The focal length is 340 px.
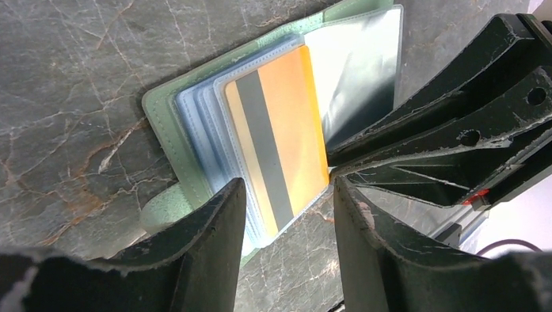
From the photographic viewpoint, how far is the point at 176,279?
0.062m

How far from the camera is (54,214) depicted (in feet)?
0.391

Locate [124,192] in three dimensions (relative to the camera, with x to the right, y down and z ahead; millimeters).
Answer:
(-58, 14, 134)

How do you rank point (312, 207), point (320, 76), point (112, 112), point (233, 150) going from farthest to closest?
point (312, 207) > point (320, 76) > point (233, 150) > point (112, 112)

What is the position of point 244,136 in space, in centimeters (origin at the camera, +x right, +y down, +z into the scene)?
(-1.4, -0.9, 15.1)

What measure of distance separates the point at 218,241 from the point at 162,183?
61mm

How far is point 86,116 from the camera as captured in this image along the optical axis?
118 mm

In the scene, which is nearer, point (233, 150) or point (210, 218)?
point (210, 218)

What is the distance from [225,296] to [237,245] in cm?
2.2

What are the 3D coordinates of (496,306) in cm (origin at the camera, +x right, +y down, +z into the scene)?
(2.3, 1.6, 3.6)

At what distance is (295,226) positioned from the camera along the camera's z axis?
215 mm

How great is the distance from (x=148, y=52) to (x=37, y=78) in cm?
3.6

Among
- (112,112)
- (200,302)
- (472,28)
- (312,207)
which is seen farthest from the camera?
(472,28)

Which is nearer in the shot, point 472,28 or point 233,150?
point 233,150

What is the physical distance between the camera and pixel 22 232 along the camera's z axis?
0.114 metres

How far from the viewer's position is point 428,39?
284mm

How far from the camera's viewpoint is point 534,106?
140 millimetres

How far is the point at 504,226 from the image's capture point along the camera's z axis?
0.621 metres

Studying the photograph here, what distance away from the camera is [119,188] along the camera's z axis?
5.21 inches

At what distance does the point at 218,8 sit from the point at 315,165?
9.6 centimetres

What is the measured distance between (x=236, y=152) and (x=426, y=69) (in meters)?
0.223

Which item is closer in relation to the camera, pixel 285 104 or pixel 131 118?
pixel 131 118

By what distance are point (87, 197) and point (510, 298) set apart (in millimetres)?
129
